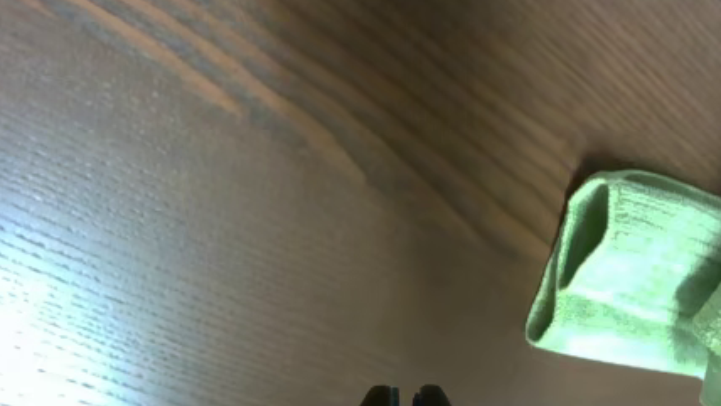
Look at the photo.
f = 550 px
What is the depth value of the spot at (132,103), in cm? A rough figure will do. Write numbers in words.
Twenty-two centimetres
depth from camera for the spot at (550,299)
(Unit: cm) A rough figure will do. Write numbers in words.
Twenty-nine centimetres
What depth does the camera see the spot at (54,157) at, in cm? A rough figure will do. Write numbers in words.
Twenty-two centimetres
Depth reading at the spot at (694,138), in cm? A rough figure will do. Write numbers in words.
Thirty-two centimetres
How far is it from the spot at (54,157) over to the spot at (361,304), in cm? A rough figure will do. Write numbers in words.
Fourteen centimetres
